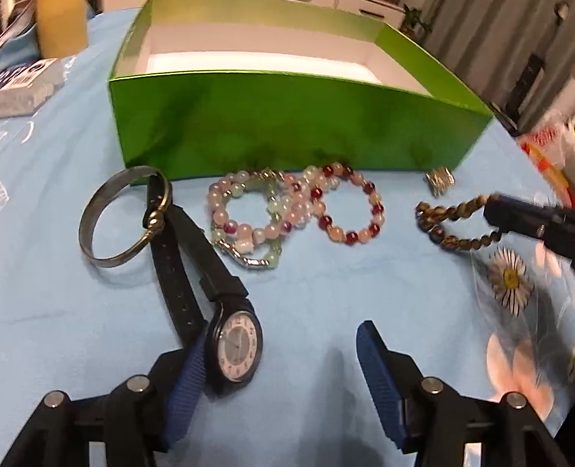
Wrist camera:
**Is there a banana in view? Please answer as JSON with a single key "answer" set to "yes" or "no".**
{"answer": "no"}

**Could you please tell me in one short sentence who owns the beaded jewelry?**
I'm sorry, but the photo can't show who owns the beaded jewelry.

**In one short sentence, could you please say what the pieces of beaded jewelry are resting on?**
The beaded jewelry is resting on a blue surface.

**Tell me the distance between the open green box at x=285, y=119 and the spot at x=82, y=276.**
136 millimetres

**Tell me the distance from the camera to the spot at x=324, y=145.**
185 millimetres

